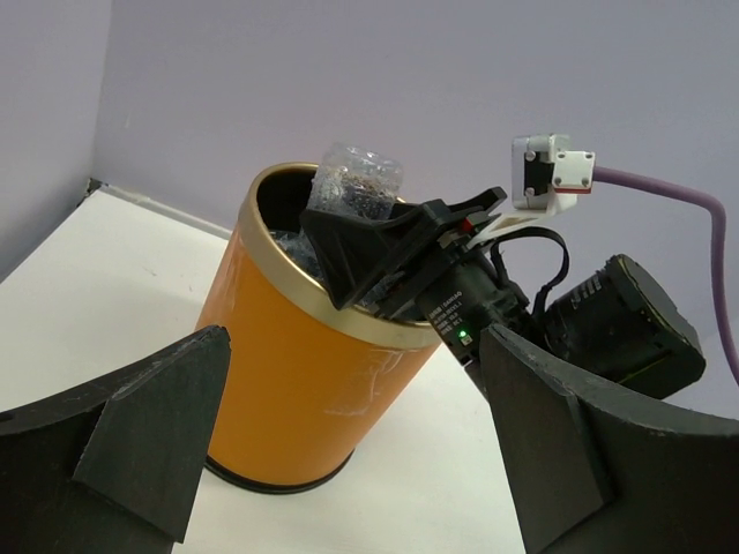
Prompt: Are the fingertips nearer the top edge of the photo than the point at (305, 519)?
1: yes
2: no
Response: 1: yes

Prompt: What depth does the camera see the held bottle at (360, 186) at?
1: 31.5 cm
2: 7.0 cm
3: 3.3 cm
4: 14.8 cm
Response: 1: 31.5 cm

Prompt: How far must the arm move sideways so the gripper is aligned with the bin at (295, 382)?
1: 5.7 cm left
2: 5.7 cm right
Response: 1: 5.7 cm left

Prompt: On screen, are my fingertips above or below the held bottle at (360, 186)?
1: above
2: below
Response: 2: below

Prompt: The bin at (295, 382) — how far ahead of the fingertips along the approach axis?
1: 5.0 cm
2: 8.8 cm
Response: 2: 8.8 cm

